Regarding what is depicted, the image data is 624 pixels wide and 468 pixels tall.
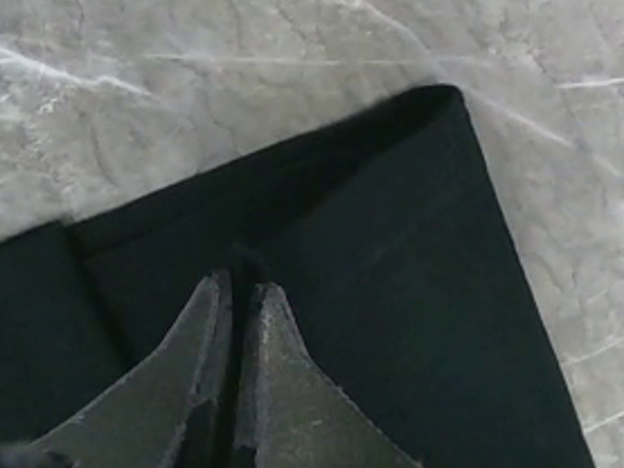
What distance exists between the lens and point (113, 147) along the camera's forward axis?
198 millimetres

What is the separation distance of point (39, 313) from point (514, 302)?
0.387 feet

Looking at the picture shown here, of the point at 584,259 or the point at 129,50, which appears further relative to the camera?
the point at 584,259

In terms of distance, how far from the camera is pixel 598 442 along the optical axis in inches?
9.83

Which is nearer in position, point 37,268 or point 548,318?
point 37,268

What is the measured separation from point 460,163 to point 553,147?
0.078 ft

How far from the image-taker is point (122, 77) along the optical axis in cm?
19.3

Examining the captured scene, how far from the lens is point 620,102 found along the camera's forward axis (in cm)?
21.4

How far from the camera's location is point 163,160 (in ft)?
0.660

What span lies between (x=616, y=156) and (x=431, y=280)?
5.5cm

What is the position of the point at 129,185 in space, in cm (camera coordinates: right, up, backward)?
(-4.2, 1.1, -20.2)

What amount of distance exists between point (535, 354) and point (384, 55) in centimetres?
9.0

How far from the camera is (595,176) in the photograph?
220 mm

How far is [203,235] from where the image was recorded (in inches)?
8.17

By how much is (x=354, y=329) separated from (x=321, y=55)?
0.069 m

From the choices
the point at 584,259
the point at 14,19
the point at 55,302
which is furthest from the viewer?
the point at 584,259

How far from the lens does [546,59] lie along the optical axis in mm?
207

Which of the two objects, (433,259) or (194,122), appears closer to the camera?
(194,122)

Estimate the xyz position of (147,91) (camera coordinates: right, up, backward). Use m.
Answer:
(-0.037, 0.032, -0.195)

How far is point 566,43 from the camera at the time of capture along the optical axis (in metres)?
0.207

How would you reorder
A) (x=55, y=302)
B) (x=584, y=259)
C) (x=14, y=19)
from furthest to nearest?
(x=584, y=259)
(x=55, y=302)
(x=14, y=19)

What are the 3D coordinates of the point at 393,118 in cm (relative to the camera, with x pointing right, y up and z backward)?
(1.9, 2.7, -20.6)
